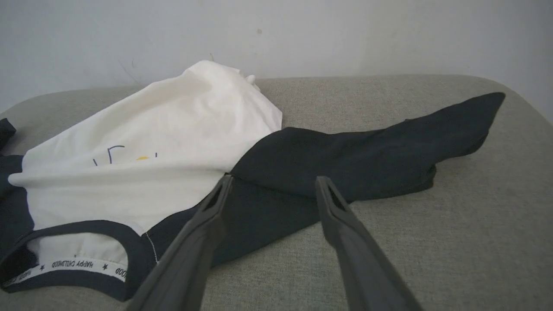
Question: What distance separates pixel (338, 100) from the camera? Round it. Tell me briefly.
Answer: The depth is 12 inches.

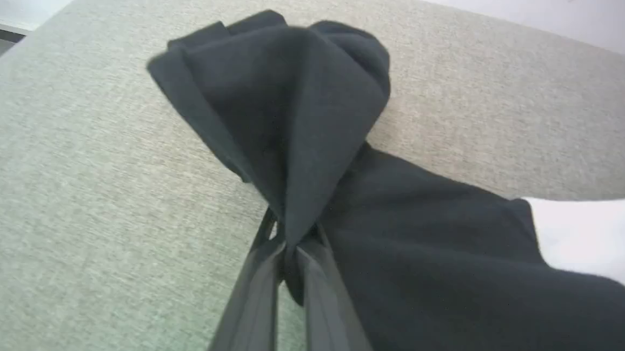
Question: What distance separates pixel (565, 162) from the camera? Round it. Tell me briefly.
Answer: The depth is 6 inches.

